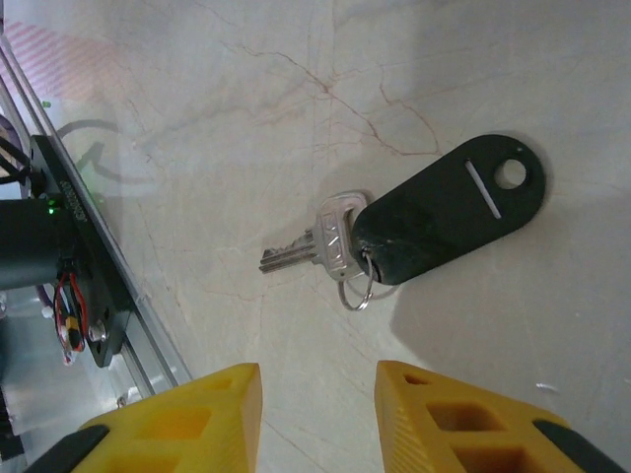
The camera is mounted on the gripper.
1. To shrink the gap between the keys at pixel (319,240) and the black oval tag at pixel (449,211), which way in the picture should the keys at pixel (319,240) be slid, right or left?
Right.
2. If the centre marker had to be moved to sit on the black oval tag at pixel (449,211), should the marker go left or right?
Right.
